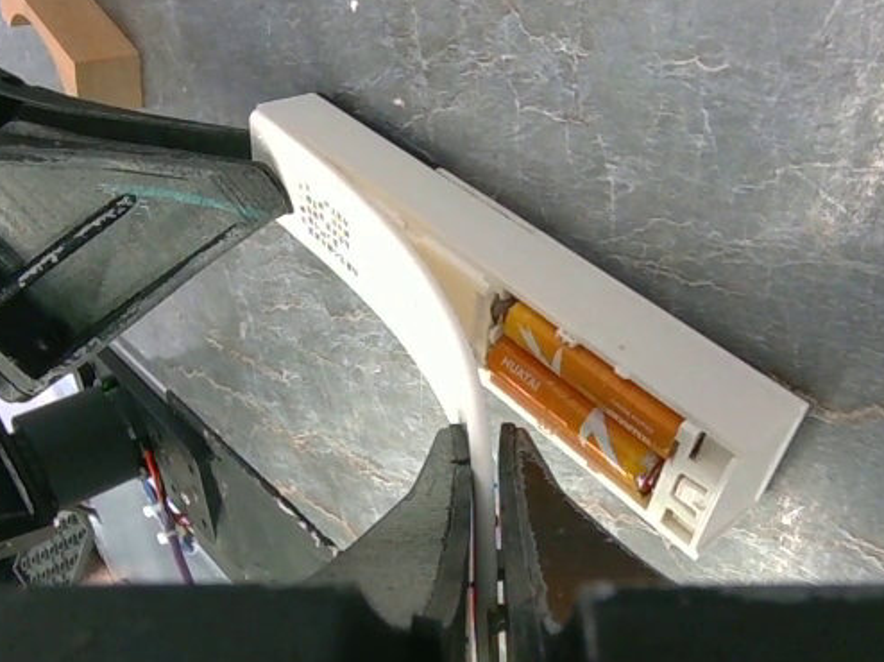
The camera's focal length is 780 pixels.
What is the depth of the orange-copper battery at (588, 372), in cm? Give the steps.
Actual size ≈ 4.2 cm
Opposite edges: (507, 310), (676, 440)
Size in pixels = sqrt((676 - 507)^2 + (440 - 310)^2) = 213 px
Distance = focal length * actual size / size in pixels = 780 * 4.2 / 213 = 15.4 cm
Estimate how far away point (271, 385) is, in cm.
32.0
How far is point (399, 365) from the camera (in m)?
0.238
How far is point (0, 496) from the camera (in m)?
0.403
